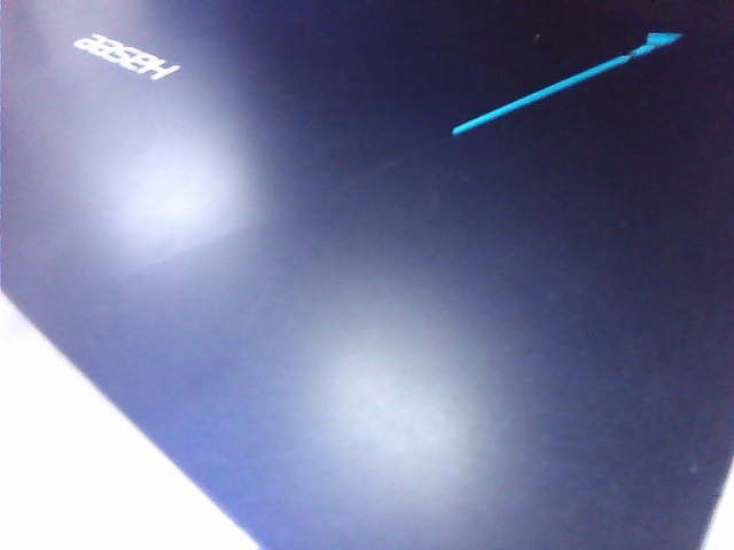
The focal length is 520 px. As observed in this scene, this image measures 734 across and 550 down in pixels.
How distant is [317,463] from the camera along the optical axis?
12.3 centimetres
